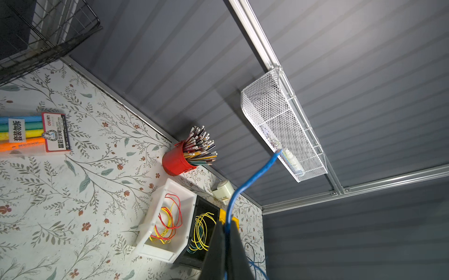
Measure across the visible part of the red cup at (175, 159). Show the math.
True size ≈ 8.4 cm
Edges: (171, 150), (182, 172)
Size in the image = √((182 - 171)² + (172 - 150)²) = 25 px
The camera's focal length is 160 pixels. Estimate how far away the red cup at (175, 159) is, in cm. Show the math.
Distance from the camera = focal length × true size / size in the image = 160 × 8.4 / 25 = 53.8 cm
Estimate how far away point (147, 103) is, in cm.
57.7
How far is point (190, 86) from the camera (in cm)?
51.4
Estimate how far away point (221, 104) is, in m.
0.55
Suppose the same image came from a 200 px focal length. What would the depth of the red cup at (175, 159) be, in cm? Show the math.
Distance from the camera = focal length × true size / size in the image = 200 × 8.4 / 25 = 67.2 cm
